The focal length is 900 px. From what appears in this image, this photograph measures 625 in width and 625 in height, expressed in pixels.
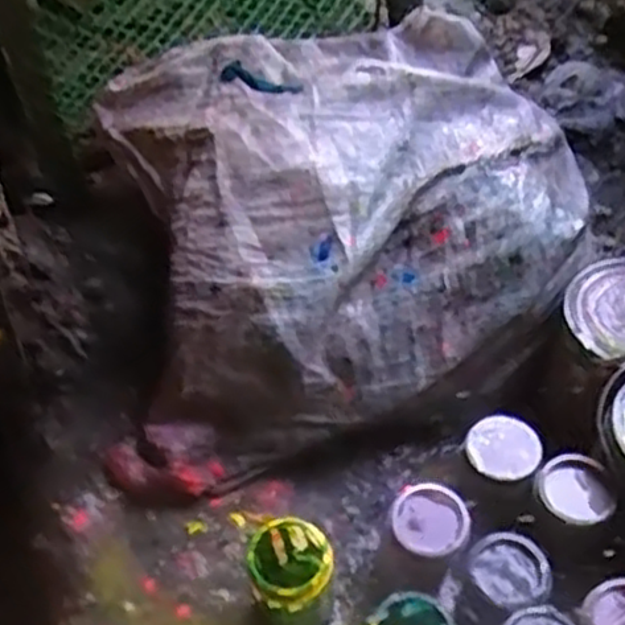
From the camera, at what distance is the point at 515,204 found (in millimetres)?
1170

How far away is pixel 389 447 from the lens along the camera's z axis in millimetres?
1247

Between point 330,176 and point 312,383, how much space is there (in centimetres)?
27.7

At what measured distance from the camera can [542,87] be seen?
170.4cm

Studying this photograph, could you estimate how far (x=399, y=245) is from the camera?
1.194m

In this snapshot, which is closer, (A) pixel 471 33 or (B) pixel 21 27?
(B) pixel 21 27

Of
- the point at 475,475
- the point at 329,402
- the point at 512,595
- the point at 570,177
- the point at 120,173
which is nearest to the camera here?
the point at 512,595

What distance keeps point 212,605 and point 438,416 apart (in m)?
0.392

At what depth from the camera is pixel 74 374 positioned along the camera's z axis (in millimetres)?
1372

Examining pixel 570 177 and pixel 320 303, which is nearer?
pixel 320 303

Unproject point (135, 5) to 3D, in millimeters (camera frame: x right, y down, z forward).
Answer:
(-321, -556, 1671)

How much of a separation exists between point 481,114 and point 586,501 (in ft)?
1.919

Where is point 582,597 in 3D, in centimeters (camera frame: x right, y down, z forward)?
(29.3, 31.0, 96.7)

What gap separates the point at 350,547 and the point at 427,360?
10.50 inches

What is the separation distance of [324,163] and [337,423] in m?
0.347

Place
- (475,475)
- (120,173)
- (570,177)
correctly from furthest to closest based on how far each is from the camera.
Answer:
(120,173), (570,177), (475,475)

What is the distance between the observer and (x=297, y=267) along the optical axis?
117.1 cm

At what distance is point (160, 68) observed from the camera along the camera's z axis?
134.8cm

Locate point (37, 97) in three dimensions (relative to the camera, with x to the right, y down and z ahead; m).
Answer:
(-0.411, -0.321, 1.371)

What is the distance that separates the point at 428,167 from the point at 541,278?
22.6 centimetres

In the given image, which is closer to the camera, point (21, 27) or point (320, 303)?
point (320, 303)

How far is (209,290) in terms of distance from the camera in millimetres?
1177

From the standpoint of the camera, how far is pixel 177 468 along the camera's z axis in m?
1.207
